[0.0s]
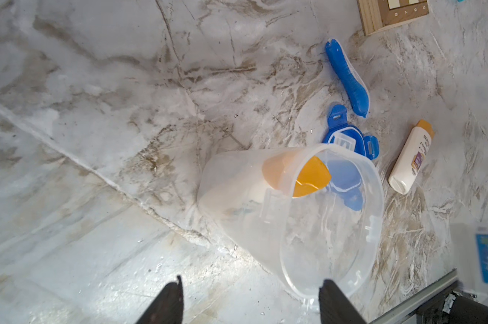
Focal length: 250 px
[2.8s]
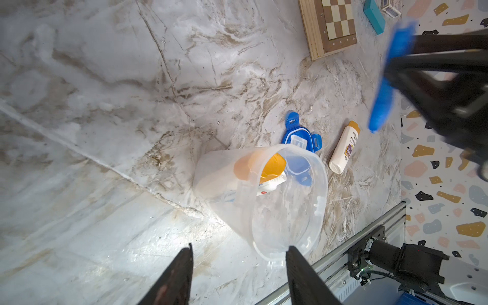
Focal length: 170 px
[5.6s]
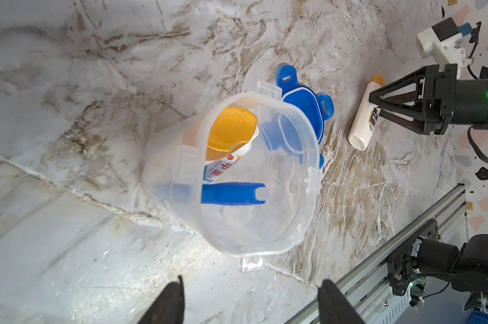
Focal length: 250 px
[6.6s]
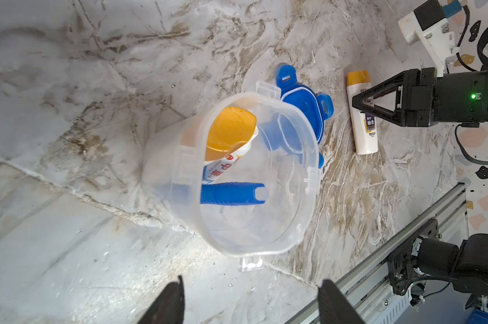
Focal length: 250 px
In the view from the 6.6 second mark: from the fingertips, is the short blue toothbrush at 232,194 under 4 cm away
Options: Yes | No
No

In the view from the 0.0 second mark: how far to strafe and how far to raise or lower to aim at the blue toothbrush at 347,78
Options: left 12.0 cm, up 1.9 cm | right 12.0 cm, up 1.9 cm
right 12.0 cm, up 1.9 cm

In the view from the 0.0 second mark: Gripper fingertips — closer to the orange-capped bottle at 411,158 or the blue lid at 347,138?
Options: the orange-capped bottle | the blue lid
the blue lid

